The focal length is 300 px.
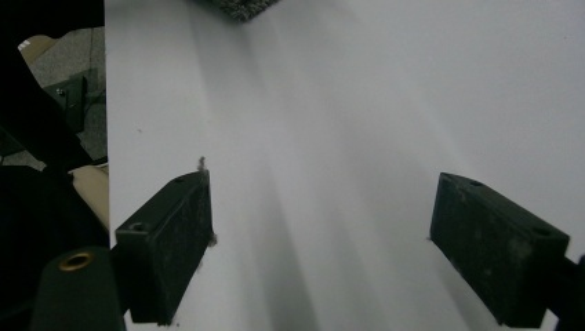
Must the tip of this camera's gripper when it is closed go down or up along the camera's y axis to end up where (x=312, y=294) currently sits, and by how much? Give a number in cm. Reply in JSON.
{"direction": "down", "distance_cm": 5.2}

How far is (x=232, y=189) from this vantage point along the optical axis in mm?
166

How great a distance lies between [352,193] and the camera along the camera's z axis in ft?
0.514

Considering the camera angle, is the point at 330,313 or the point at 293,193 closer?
the point at 330,313

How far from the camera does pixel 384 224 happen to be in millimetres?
147

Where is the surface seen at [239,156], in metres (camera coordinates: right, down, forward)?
(-0.031, -0.005, 0.176)

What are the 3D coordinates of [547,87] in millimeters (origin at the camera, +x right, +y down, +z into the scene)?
(150, -46, 175)

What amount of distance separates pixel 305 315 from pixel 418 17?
21.3 centimetres

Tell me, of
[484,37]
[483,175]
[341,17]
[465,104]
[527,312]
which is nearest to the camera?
[527,312]

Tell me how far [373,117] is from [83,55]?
5.226 ft

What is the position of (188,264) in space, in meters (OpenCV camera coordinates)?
(-0.029, 0.027, 0.083)

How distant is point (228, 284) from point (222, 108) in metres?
0.110

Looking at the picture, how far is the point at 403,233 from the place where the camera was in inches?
5.67

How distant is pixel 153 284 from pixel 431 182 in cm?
13.7

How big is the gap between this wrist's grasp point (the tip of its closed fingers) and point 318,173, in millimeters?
53

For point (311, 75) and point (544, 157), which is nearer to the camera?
point (544, 157)

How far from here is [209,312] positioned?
0.448 feet

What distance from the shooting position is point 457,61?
19.3cm

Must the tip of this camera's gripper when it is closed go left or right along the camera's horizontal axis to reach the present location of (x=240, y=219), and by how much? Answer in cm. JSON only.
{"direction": "left", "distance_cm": 3.6}

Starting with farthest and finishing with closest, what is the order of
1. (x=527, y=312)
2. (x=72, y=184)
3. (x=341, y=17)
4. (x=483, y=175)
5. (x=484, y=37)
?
(x=72, y=184) > (x=341, y=17) > (x=484, y=37) > (x=483, y=175) > (x=527, y=312)

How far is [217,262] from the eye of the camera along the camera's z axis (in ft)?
0.483

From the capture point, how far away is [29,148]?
0.413 m

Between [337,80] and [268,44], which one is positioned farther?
[268,44]

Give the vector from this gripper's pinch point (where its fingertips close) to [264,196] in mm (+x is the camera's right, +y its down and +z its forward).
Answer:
(-24, 10, 49)

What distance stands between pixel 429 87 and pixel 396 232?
3.82 inches

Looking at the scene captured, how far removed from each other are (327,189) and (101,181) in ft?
0.794

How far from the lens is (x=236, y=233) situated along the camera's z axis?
0.503 feet
